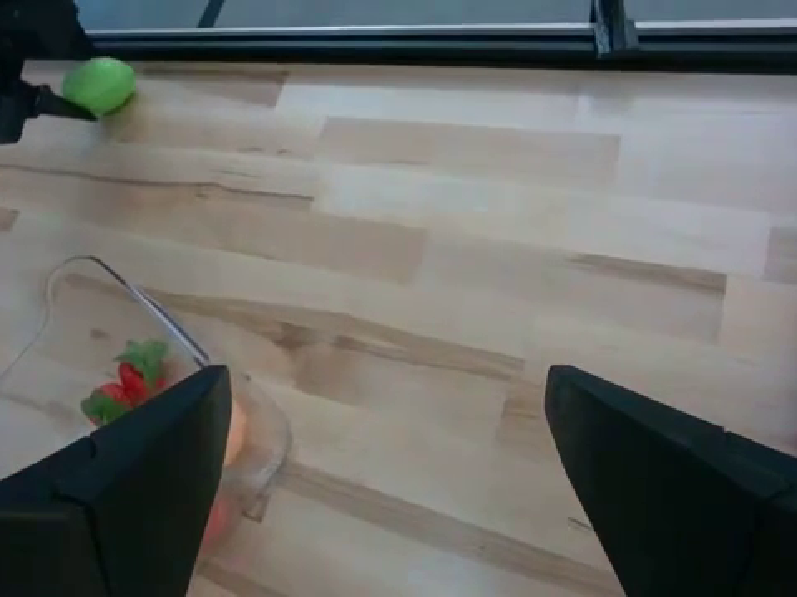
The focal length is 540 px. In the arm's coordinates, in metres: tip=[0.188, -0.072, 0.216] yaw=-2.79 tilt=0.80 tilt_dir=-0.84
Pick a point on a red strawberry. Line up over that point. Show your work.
Red strawberry: at (135, 388)
Where the gripper would land: (515, 465)
Error right in the image ≈ -0.250 m
Error up in the image ≈ 0.054 m
Image right, in the arm's axes = (cos(yaw), sin(yaw)) = (cos(-2.79), sin(-2.79)) = (-0.939, -0.344)
Image up, in the arm's axes = (-sin(yaw), cos(yaw)) = (0.344, -0.939)
Move = error right · image right + error up · image up = -0.250 · (-0.939, -0.344) + 0.054 · (0.344, -0.939) = (0.253, 0.035) m
Goal = tip + move = (0.188, -0.072) + (0.253, 0.035) = (0.441, -0.037) m
Length of the move = √(0.253² + 0.035²) = 0.255 m
Lined up to begin with (within 0.02 m)? 0.255 ≥ 0.02, so no
